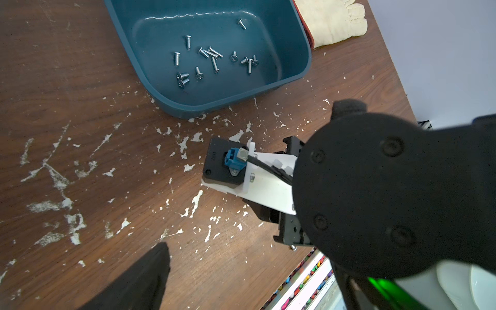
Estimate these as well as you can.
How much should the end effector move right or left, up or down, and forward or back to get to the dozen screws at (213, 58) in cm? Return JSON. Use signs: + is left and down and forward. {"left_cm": 5.6, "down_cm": -8.9, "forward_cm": 23.4}
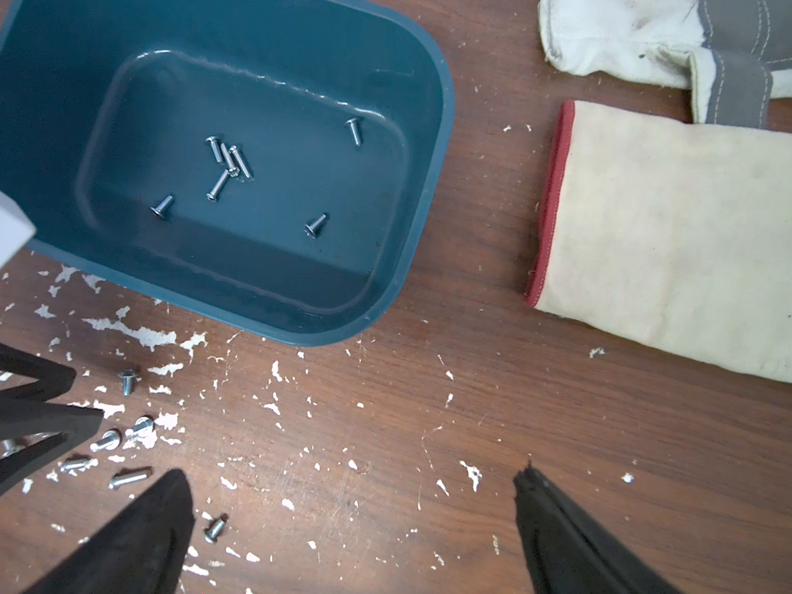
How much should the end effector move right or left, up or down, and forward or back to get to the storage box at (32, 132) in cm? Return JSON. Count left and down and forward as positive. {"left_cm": 19.0, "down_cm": -7.9, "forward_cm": 15.8}
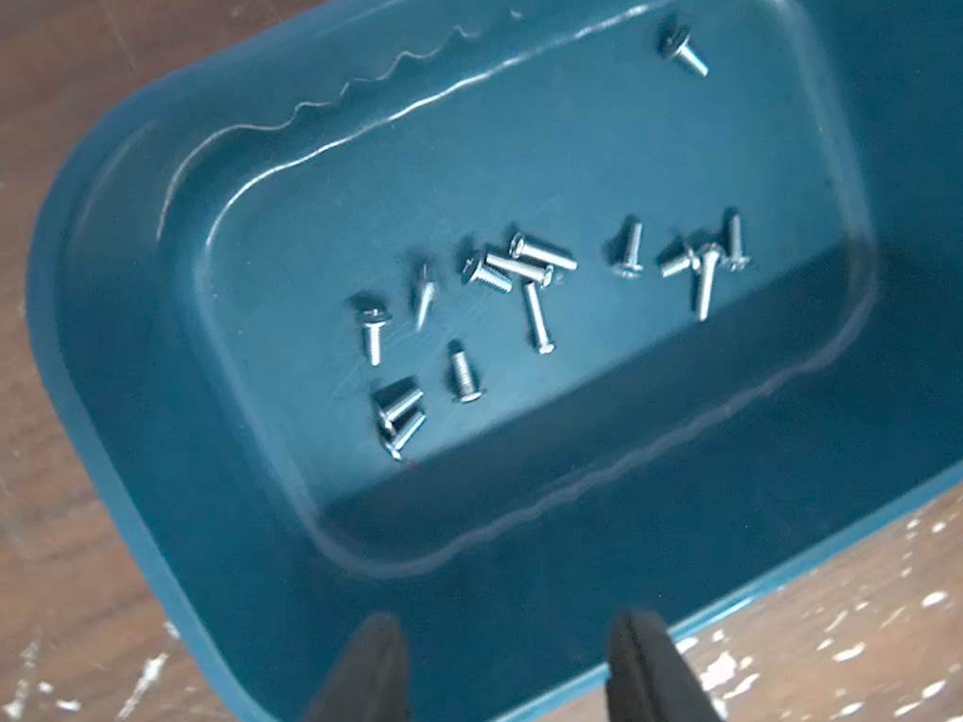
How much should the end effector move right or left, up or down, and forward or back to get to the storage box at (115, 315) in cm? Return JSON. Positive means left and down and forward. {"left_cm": 9.7, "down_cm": -1.0, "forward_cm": 7.8}
